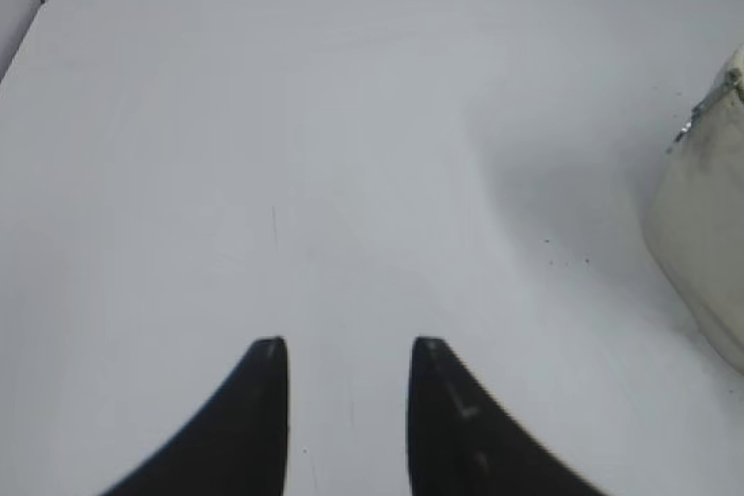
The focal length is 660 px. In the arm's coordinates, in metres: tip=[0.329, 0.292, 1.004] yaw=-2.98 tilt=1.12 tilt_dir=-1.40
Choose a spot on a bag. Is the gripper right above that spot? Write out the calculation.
Bag: pixel (717, 243)
Spot straight below the gripper: below the picture
Offset right in the picture ≈ 0.211 m
Offset up in the picture ≈ 0.190 m
Picture right, in the arm's axes = (cos(yaw), sin(yaw)) = (cos(-2.98), sin(-2.98)) = (-0.987, -0.161)
Picture up, in the arm's axes = (-sin(yaw), cos(yaw)) = (0.161, -0.987)
Move = offset right × picture right + offset up × picture up = 0.211 × (-0.987, -0.161) + 0.190 × (0.161, -0.987) = (-0.178, -0.222) m
Target = tip + move = (0.329, 0.292) + (-0.178, -0.222) = (0.151, 0.070) m
Length of the move = √((-0.178)² + (-0.222)²) = 0.285 m
Lined up (within 0.02 m)? 0.285 ≥ 0.02, so no
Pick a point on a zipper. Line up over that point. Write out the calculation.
Zipper: pixel (717, 98)
Spot straight below the gripper: below the picture
Offset right in the picture ≈ 0.201 m
Offset up in the picture ≈ 0.237 m
Picture right, in the arm's axes = (cos(yaw), sin(yaw)) = (cos(-2.98), sin(-2.98)) = (-0.987, -0.161)
Picture up, in the arm's axes = (-sin(yaw), cos(yaw)) = (0.161, -0.987)
Move = offset right × picture right + offset up × picture up = 0.201 × (-0.987, -0.161) + 0.237 × (0.161, -0.987) = (-0.160, -0.266) m
Target = tip + move = (0.329, 0.292) + (-0.160, -0.266) = (0.169, 0.026) m
Length of the move = √((-0.160)² + (-0.266)²) = 0.310 m
Already lined up (within 0.02 m)? 0.310 ≥ 0.02, so no
